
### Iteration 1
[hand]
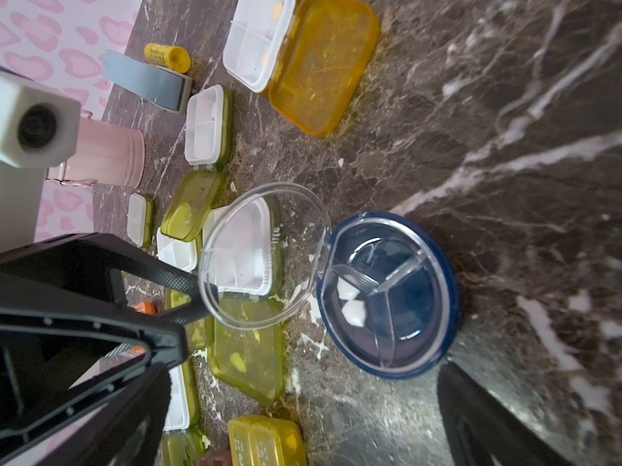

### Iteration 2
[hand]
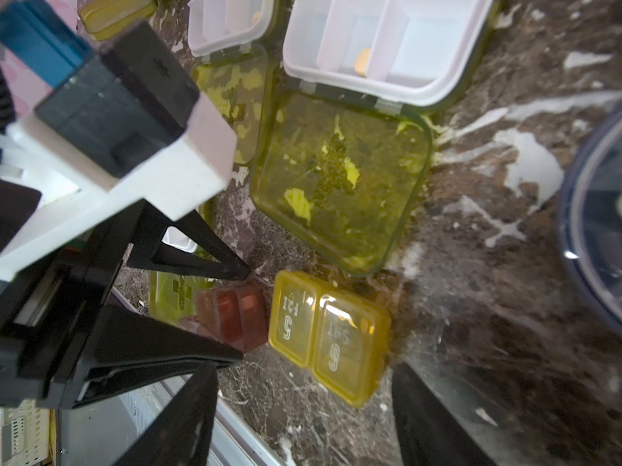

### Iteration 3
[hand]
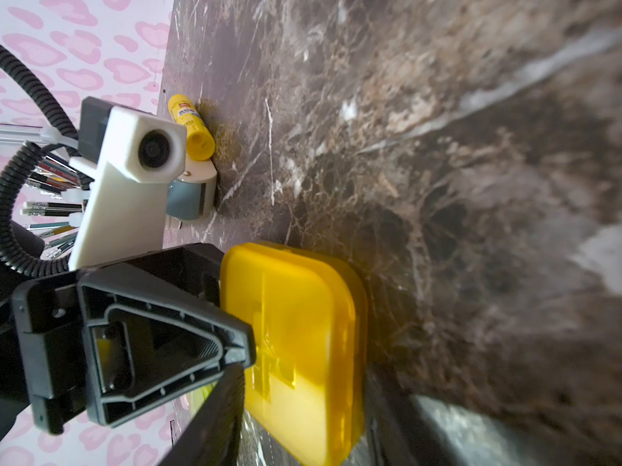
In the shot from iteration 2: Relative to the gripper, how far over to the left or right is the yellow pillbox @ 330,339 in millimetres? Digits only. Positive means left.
-12
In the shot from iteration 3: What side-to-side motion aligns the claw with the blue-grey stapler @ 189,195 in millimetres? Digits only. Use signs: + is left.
92
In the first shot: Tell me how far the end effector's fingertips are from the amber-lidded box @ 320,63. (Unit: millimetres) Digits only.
172
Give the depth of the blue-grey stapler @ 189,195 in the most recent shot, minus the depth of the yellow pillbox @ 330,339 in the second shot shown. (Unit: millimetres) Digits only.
101
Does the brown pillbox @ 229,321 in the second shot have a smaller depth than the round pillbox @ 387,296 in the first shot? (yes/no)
no
